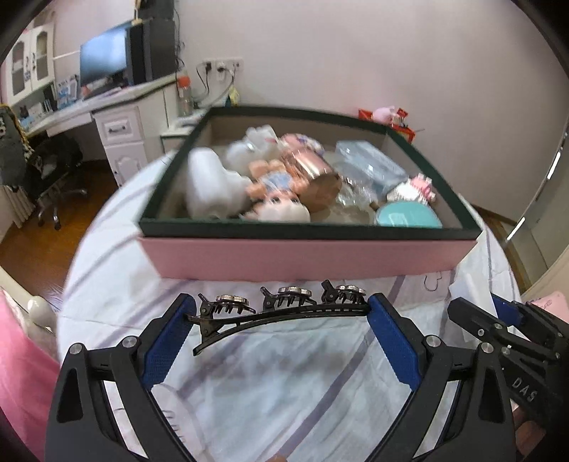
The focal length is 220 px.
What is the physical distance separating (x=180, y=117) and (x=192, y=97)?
0.17 m

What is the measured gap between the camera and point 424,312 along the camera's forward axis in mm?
145

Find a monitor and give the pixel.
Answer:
[103, 60]

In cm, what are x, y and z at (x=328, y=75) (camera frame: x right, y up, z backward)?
(28.8, 93.0, -102.0)

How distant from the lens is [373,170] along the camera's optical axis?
21.9 centimetres

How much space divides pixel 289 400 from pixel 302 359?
28 mm

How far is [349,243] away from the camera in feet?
0.42

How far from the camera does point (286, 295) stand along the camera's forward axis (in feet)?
0.35

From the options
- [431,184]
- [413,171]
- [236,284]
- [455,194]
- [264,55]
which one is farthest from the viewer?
[264,55]

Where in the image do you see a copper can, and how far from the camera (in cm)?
(313, 171), 17.7 cm

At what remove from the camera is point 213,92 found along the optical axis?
1.10m

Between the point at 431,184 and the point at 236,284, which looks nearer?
the point at 236,284

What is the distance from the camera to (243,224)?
0.12m

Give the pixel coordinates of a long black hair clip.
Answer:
(281, 309)

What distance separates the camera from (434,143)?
4.039 feet

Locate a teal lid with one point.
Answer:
[407, 215]

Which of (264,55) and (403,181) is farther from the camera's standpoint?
(264,55)

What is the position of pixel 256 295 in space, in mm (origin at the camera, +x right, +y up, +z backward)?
(-15, -42, -147)

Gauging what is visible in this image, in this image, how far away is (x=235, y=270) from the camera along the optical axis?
0.471 feet

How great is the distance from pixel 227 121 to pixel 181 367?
297 mm

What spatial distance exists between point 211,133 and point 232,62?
1122 millimetres
